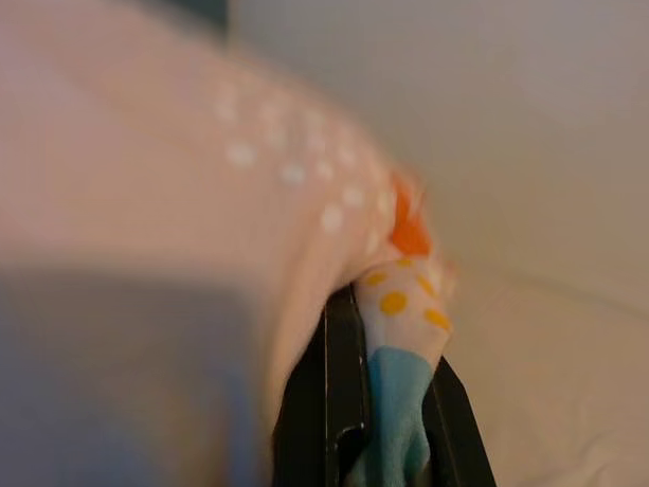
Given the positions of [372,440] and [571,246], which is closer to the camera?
[372,440]

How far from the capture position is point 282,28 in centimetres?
77.5

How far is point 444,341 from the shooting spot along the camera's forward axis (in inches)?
2.96

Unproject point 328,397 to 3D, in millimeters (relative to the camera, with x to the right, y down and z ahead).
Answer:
(1, 23, 64)

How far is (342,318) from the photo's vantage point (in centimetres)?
7.6

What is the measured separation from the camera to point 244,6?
776 mm

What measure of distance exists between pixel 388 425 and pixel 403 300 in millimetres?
24

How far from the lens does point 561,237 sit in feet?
2.615

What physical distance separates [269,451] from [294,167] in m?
0.061

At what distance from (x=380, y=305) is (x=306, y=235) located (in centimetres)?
2.0

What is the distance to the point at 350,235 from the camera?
0.091 m

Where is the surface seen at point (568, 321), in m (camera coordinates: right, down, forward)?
(0.451, 0.144, 0.800)

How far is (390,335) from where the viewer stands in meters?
0.074

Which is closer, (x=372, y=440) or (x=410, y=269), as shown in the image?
(x=372, y=440)

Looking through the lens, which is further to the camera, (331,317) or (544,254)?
(544,254)

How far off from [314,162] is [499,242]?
2.649 feet

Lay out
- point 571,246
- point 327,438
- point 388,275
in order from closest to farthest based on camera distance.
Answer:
point 327,438 < point 388,275 < point 571,246

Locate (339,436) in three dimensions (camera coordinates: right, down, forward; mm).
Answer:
(2, 27, 61)

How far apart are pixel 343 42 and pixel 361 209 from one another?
74.2cm

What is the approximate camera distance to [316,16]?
753 millimetres

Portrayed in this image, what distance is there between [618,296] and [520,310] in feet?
0.710

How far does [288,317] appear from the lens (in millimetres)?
76

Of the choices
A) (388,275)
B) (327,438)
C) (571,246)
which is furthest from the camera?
(571,246)
